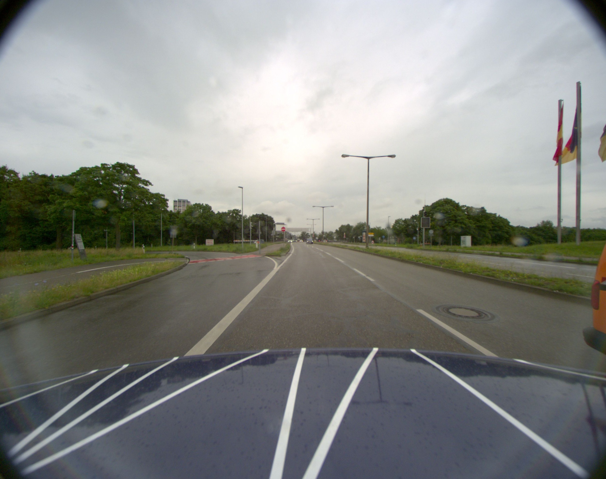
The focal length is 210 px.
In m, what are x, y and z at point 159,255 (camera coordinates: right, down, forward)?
(-15.20, 1.48, 22.28)

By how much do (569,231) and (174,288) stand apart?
9293mm

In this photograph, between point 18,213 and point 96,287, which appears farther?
point 18,213

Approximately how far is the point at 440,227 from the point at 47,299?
59.0m

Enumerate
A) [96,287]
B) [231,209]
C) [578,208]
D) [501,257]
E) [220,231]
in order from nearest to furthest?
[501,257], [96,287], [578,208], [231,209], [220,231]

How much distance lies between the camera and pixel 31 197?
24483 millimetres

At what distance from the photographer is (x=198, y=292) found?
22.5 feet

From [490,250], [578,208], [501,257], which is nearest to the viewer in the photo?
[501,257]

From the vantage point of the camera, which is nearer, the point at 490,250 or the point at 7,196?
the point at 490,250

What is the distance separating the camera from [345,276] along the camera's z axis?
8.63 metres

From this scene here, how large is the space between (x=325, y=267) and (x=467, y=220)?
54162 mm

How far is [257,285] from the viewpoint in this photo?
300 inches

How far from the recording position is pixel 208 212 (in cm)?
6095

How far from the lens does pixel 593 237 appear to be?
7.20ft

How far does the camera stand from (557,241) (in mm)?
2574

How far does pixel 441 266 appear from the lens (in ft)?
31.7

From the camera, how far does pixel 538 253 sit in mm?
2822

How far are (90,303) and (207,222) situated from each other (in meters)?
60.5

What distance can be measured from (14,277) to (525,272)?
1577 centimetres

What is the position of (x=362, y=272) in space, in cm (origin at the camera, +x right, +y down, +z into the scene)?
(256, 136, 940)

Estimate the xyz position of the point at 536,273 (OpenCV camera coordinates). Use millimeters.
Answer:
(3058, 417, 2805)

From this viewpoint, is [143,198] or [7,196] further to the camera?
[7,196]

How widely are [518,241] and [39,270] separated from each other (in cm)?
1774
